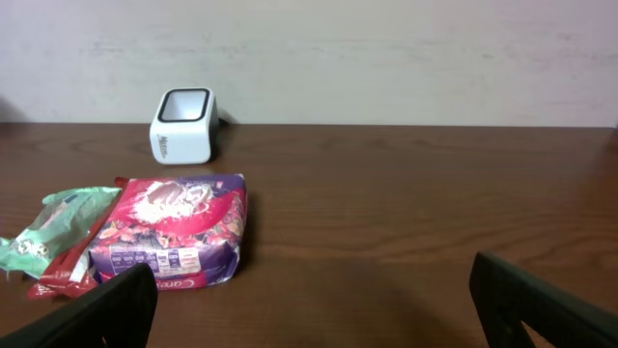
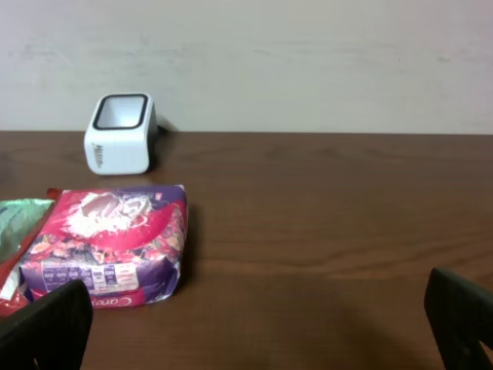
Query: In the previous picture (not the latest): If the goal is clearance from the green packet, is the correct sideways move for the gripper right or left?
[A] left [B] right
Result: B
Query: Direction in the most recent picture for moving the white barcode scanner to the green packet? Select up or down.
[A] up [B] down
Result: B
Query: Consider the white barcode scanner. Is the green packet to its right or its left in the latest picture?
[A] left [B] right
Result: A
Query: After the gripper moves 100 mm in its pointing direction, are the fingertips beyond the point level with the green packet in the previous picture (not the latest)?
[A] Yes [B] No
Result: B
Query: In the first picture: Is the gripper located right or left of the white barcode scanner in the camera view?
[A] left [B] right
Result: B
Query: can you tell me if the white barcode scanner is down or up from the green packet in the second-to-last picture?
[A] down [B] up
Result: B
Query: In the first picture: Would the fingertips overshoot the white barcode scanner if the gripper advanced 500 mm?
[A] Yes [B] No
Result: A
